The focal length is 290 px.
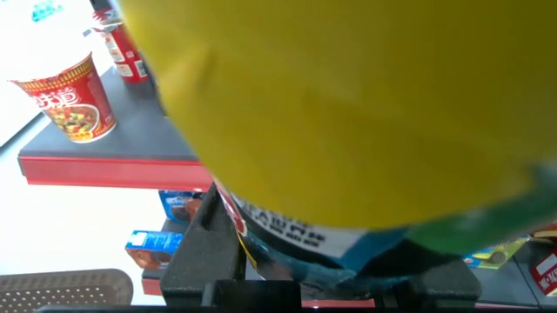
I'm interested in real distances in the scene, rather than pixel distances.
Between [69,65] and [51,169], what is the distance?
0.143m

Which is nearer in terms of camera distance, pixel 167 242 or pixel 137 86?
pixel 137 86

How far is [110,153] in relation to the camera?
0.362m

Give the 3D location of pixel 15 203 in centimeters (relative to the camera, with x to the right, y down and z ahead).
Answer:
(-128.1, 22.0, 138.0)

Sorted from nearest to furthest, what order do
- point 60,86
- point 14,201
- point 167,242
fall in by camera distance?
point 60,86 < point 167,242 < point 14,201

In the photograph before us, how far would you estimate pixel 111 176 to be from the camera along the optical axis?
0.368 metres

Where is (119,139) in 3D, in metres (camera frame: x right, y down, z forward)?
(-0.212, -0.025, 0.379)

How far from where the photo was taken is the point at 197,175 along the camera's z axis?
0.356m

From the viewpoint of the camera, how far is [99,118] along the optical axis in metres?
0.373

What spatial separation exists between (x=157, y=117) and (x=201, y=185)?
129mm

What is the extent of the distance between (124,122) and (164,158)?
10.8 centimetres

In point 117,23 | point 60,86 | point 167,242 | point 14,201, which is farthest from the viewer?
point 14,201

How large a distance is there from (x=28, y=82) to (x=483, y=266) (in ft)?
2.793

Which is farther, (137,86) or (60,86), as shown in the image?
(137,86)

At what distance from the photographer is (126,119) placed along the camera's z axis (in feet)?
1.345

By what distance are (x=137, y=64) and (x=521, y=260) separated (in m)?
0.888

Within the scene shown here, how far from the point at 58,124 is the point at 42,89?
0.054 m

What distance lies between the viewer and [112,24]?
1.358 feet

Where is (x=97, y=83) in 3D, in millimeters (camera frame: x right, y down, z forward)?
(-228, -95, 359)

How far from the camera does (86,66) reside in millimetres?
337

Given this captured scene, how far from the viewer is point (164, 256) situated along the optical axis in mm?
623

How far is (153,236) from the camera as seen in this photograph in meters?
0.643

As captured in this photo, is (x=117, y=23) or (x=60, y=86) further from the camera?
(x=117, y=23)
